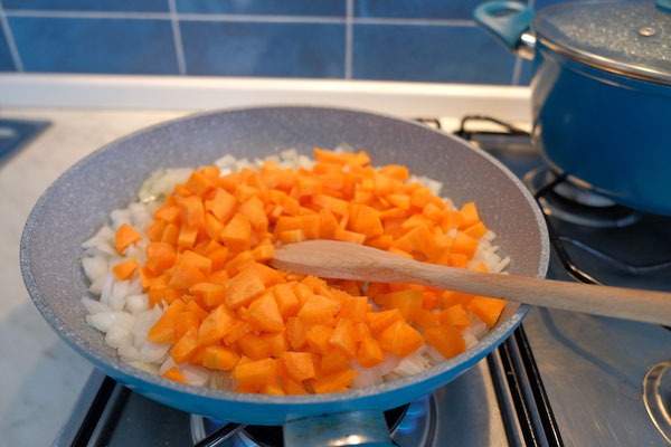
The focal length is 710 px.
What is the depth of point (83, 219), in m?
0.520
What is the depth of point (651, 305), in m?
0.366
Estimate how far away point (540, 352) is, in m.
0.478
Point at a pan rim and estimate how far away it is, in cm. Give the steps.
Position in the image: (270, 399)
Edges: (24, 278), (542, 274)
Size in the image = sqrt((542 - 24)**2 + (278 - 274)**2) = 518 px
Real size ~ 27.5 cm
Depth = focal length * real size / size in the image = 710 * 27.5 / 518 = 37.7 cm
